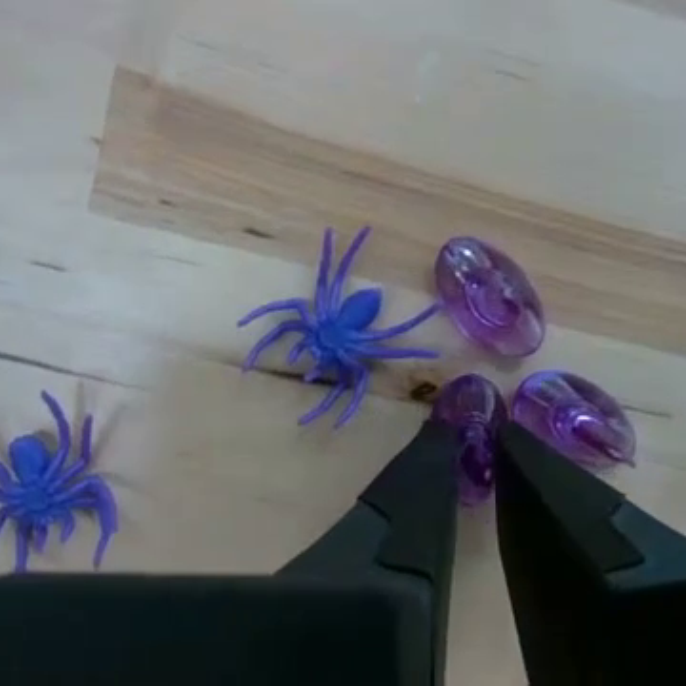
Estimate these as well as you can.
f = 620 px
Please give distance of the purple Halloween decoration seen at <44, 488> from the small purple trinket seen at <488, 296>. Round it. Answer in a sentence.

The actual distance between the purple Halloween decoration seen at <44, 488> and the small purple trinket seen at <488, 296> is close to 3 inches.

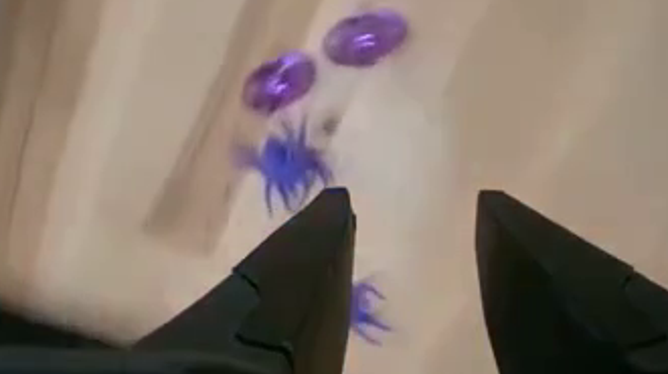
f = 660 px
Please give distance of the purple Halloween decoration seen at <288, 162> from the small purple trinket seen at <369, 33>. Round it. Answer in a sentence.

The actual distance between the purple Halloween decoration seen at <288, 162> and the small purple trinket seen at <369, 33> is close to 2 inches.

